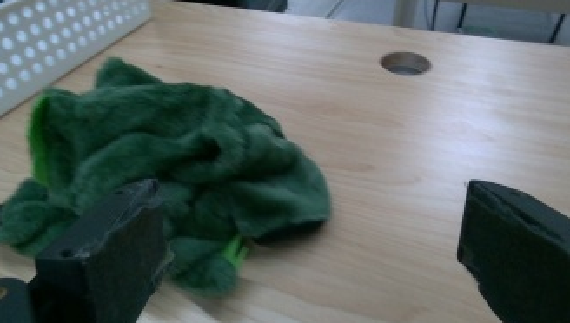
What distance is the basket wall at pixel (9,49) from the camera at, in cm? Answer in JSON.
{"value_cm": 33.4}
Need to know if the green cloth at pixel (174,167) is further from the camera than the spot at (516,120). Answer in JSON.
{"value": false}
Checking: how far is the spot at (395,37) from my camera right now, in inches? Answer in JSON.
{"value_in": 17.0}
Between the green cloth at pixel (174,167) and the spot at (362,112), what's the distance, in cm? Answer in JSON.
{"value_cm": 18.2}
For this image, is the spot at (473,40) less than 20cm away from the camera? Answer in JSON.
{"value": false}
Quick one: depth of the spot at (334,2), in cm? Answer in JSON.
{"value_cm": 196.2}
